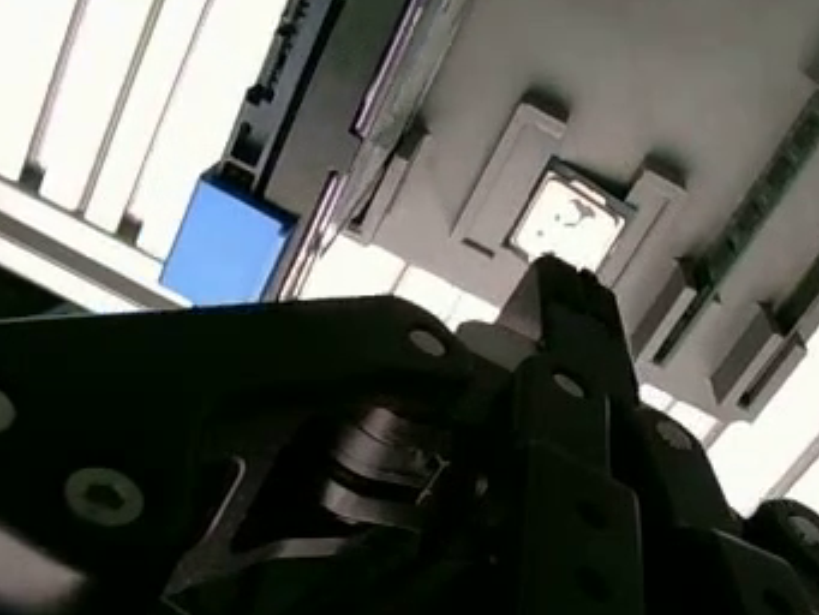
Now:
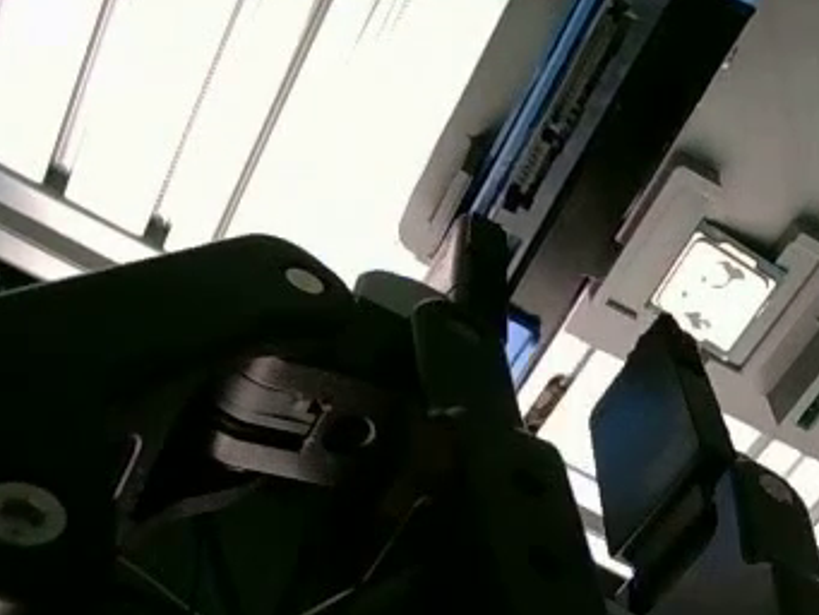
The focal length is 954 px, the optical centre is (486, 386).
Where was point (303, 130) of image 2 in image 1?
[168, 76]
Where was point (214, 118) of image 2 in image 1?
[82, 64]
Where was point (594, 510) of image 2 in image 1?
hidden
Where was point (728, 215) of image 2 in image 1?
[578, 153]
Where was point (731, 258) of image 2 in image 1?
[582, 196]
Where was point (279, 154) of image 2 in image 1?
[147, 100]
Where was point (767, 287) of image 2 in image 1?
[616, 224]
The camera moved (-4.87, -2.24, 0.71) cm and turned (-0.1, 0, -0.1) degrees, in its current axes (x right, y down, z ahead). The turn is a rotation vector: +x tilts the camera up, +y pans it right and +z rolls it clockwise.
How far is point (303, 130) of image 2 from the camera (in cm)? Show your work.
Match in image 1: (168, 76)
Lens distortion: small
Without the rotation = (168, 76) rotated by (0.1, 0, 0.1) degrees = (168, 74)
Parallax in x = 168 - 303 = -135 px
Pixels from centre = 168 - 486 = -318 px
Depth = (focal length * move right - pixels from centre * move ahead) / parallax = (954 * (-4.87) - (-318) * 0.71) / (-135) = (-4645.98 - (-225.78)) / (-135) = -4420.2 / (-135) = 32.7 cm
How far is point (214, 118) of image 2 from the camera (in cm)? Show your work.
Match in image 1: (82, 64)
Lens distortion: small
Without the rotation = (82, 64) rotated by (0.1, 0, 0.1) degrees = (82, 61)
Parallax in x = 82 - 214 = -132 px
Pixels from centre = 82 - 486 = -404 px
Depth = (focal length * move right - pixels from centre * move ahead) / parallax = (954 * (-4.87) - (-404) * 0.71) / (-132) = (-4645.98 - (-286.84)) / (-132) = -4359.14 / (-132) = 33.0 cm
